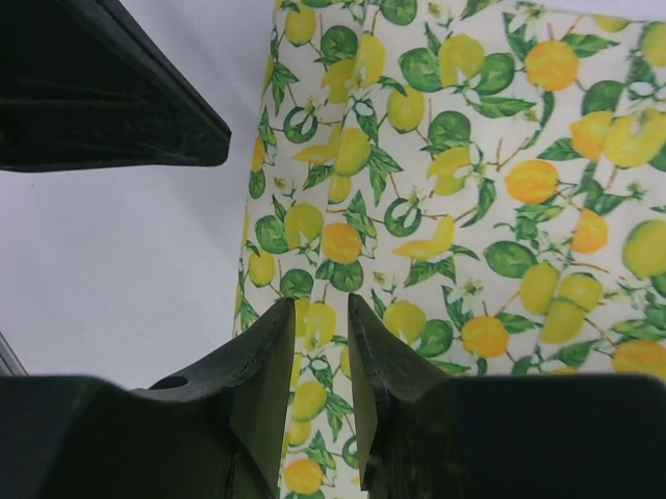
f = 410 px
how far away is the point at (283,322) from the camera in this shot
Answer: about 11.8 centimetres
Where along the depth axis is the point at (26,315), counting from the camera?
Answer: about 30.9 centimetres
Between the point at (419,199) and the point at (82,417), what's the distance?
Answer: about 18.6 centimetres
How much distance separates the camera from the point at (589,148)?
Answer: about 18.6 centimetres
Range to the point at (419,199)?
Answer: about 20.4 centimetres
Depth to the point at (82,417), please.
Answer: about 3.3 centimetres
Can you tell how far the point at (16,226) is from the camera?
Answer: about 30.4 centimetres
